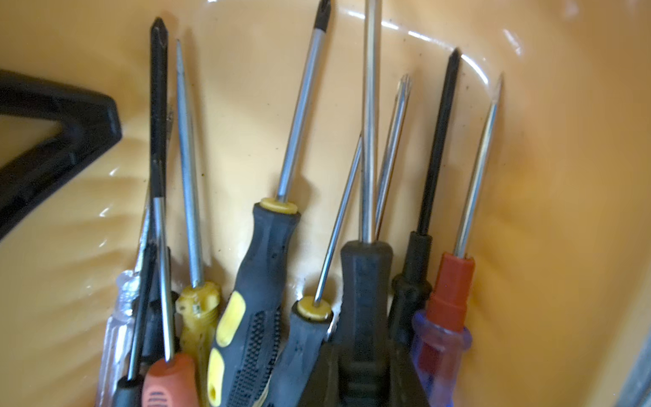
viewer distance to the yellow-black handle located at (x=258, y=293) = 4.4 inches
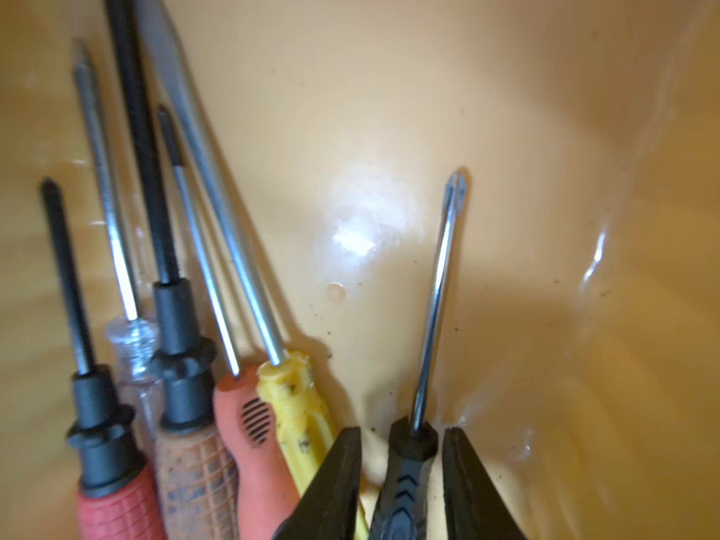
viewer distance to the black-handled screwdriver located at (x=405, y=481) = 3.7 inches
